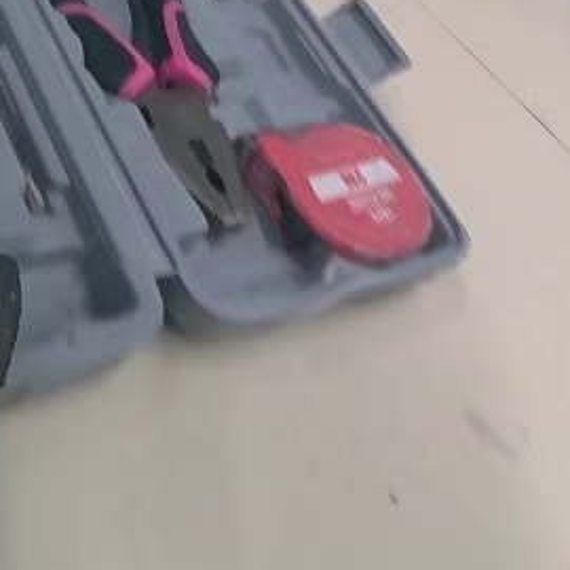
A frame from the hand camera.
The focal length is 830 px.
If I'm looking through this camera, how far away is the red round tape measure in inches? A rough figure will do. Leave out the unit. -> 11
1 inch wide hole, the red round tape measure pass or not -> No
